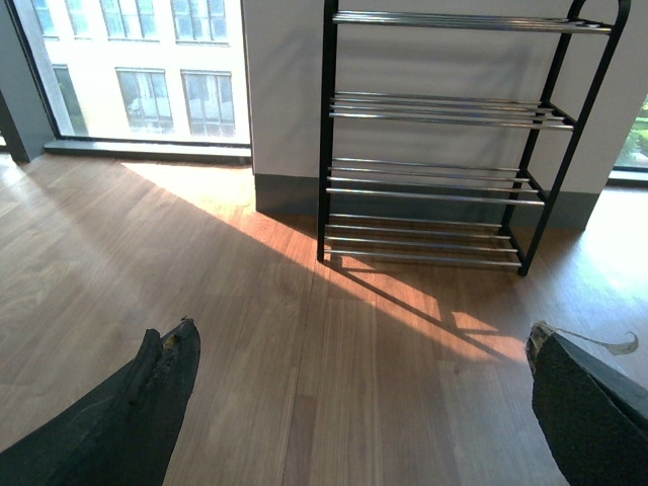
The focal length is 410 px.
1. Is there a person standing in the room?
No, nobody is visible.
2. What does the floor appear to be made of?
The floor appears to be made of wood or a wood-effect laminate.
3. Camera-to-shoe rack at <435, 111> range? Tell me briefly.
Depth: 0.978 m.
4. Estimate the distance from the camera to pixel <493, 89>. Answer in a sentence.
The depth is 0.946 m.
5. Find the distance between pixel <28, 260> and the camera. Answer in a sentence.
That's 0.975 m.
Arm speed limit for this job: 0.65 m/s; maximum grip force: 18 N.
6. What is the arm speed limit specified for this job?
The arm speed limit is 0.65 m/s.
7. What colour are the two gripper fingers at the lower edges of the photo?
The gripper fingers are black.
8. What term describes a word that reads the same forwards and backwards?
A palindrome.
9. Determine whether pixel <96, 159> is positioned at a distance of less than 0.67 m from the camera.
no
